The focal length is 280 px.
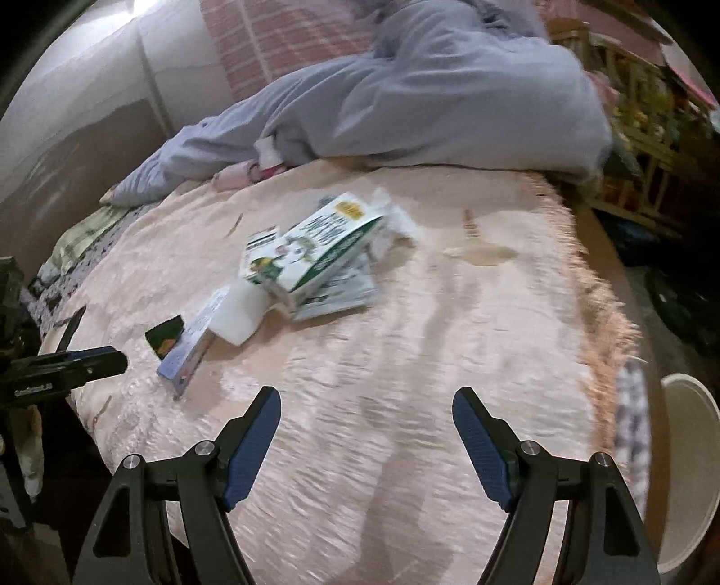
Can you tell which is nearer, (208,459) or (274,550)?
(208,459)

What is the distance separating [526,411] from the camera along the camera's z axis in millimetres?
133

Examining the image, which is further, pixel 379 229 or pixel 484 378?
pixel 379 229

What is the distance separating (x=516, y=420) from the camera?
0.133 m

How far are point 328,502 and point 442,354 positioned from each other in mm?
117

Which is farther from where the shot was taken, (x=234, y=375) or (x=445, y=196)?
(x=445, y=196)

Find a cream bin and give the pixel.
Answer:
[688, 472]

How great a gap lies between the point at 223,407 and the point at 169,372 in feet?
0.179

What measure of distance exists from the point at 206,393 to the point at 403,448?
17.2 centimetres

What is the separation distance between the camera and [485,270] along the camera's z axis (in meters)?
0.218

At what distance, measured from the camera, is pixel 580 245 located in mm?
213

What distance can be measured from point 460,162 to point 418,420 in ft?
0.958

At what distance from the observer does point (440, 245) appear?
0.256 meters

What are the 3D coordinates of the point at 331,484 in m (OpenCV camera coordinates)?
(-0.018, 0.095, 0.137)

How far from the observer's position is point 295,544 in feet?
0.376

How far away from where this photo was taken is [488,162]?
10.45 inches

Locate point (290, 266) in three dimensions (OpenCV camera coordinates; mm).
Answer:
(-56, -40, 206)

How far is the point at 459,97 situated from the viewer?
208 millimetres
